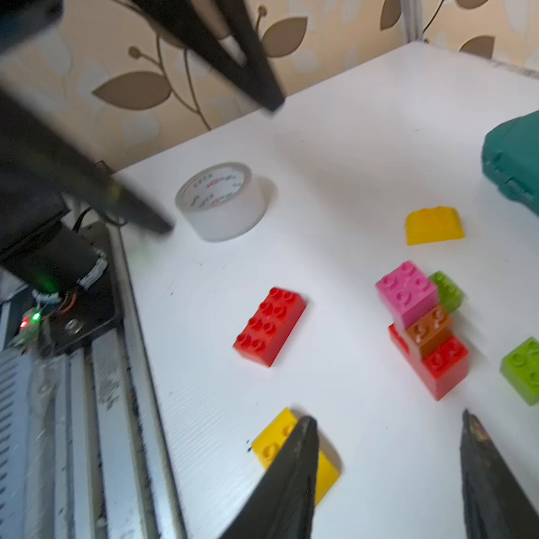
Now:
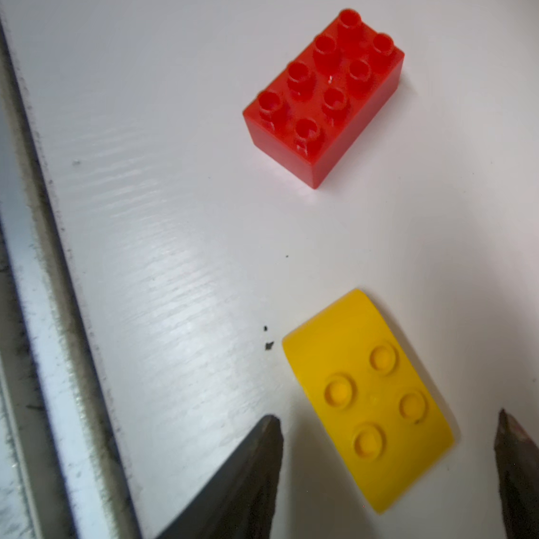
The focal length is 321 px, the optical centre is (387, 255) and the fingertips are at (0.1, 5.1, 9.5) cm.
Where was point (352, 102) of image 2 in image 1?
[277, 324]
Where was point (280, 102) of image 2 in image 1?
[246, 336]
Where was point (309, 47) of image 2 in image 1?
[258, 309]
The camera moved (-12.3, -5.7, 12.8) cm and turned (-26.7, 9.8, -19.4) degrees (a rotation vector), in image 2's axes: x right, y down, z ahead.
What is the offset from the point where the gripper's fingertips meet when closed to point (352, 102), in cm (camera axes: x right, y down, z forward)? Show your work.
Same point in image 1: (277, 324)
Lens distortion: small
Corrected for the turn = (277, 324) rotated by (26.7, -9.8, 19.4) degrees = (213, 117)
Disparity in x = 213 - 352 = -139 px
Pixels from centre = 213 - 387 = -174 px
Depth = (focal length * move right - pixels from centre * move ahead) / disparity = (321 * (-12.3) - (-174) * 12.8) / (-139) = (-3948.3 - (-2227.2)) / (-139) = -1721.1 / (-139) = 12.4 cm
Right of the camera: about -1.4 cm
Down from the camera: about -5.5 cm
From the fingertips = (right, down, depth) - fingertips = (-1.4, -5.5, 12.4) - (0.1, 5.1, 9.5) = (-1.5, -10.6, 2.9) cm
Would closing now pinch that exact spot? no
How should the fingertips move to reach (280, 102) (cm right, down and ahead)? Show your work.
Same point in image 1: (246, 336)
Lens distortion: small
Corrected for the turn = (246, 336) rotated by (26.7, -9.8, 19.4) degrees = (174, 117)
Disparity in x = 174 - 280 = -106 px
Pixels from centre = 174 - 387 = -213 px
Depth = (focal length * move right - pixels from centre * move ahead) / disparity = (321 * (-12.3) - (-213) * 12.8) / (-106) = (-3948.3 - (-2726.4)) / (-106) = -1221.9 / (-106) = 11.5 cm
Right of the camera: about -3.9 cm
Down from the camera: about -5.1 cm
From the fingertips = (right, down, depth) - fingertips = (-3.9, -5.1, 11.5) - (0.1, 5.1, 9.5) = (-4.0, -10.2, 2.0) cm
Would closing now pinch that exact spot? no
